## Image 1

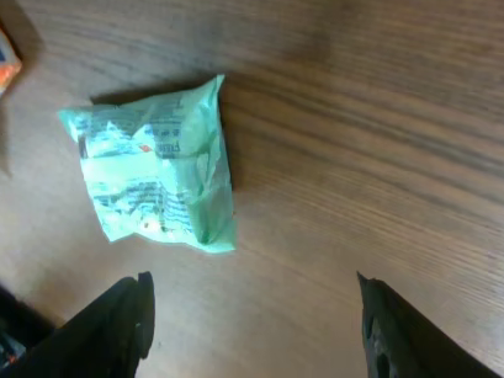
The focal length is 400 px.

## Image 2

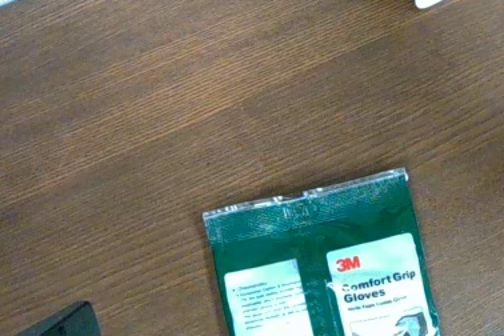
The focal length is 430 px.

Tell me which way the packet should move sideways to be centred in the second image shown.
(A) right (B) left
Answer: B
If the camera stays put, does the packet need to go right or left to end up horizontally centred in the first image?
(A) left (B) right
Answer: B
